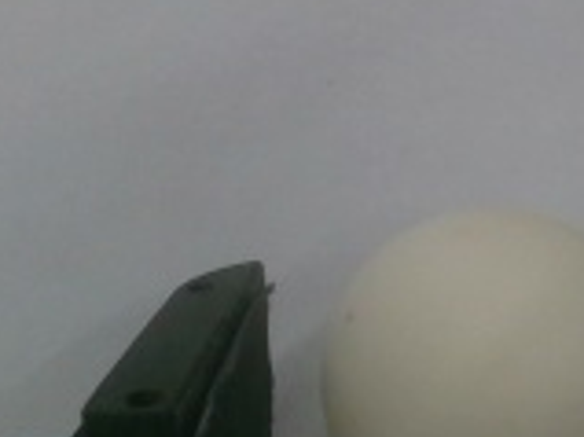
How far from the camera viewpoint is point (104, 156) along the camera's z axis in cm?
13.8

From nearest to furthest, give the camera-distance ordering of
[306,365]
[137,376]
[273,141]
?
[137,376], [306,365], [273,141]

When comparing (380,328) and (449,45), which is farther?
(449,45)

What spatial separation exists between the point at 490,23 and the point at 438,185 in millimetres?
41

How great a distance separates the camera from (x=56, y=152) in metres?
0.14

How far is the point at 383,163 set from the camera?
0.442 ft

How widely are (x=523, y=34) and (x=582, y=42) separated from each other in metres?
0.01

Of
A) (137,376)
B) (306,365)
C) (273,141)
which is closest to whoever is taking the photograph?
(137,376)

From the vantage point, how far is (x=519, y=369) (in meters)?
0.08

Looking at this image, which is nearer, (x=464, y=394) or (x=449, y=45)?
(x=464, y=394)

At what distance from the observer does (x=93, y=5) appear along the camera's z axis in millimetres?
157

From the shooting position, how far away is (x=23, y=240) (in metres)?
0.13

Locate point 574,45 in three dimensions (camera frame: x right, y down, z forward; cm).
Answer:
(5.4, -3.3, 14.9)

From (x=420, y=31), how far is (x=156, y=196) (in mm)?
59

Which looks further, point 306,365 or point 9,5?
point 9,5

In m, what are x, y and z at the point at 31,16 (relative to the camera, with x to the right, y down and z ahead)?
(-0.047, -0.037, 0.156)

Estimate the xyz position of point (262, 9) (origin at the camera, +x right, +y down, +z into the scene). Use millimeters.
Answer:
(-5, -39, 156)

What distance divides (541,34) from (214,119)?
6.4 cm

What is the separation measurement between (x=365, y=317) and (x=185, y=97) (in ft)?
0.26

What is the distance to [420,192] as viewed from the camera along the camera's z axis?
0.431 ft

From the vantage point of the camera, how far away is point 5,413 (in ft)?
0.37

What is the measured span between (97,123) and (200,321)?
7.1cm

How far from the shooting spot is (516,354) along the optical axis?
77 mm
